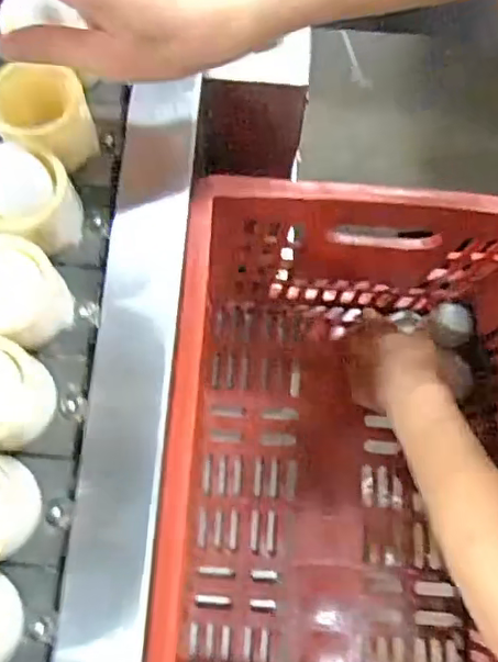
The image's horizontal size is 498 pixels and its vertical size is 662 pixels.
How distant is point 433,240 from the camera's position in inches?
19.83

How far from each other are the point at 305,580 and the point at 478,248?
1.145 ft

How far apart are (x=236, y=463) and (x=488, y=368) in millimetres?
262

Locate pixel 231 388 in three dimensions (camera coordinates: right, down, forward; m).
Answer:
(-0.019, 0.060, 0.648)

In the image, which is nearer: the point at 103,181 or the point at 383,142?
the point at 103,181

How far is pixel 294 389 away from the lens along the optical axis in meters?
0.654

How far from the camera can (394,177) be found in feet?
5.127

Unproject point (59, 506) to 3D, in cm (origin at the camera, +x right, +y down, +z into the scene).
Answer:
(-11.5, 10.7, 37.5)

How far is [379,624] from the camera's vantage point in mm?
598

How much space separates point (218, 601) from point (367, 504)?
17.3 cm

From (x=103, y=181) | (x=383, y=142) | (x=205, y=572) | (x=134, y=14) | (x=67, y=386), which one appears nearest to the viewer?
(x=134, y=14)

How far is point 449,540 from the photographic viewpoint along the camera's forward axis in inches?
15.10

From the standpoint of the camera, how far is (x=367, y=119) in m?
1.478

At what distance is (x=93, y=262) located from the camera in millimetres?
420

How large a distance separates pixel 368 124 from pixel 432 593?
116.5 centimetres

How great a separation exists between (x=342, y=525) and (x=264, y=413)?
0.134 meters

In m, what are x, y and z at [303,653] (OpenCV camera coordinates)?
(0.051, 0.302, 0.588)

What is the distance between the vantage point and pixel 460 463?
0.418 meters

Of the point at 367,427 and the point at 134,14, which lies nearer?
the point at 134,14

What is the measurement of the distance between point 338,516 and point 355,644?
4.57 inches

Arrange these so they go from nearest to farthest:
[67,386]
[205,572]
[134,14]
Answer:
1. [134,14]
2. [67,386]
3. [205,572]

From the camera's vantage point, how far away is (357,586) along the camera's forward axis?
605 mm

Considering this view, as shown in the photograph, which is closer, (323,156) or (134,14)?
(134,14)
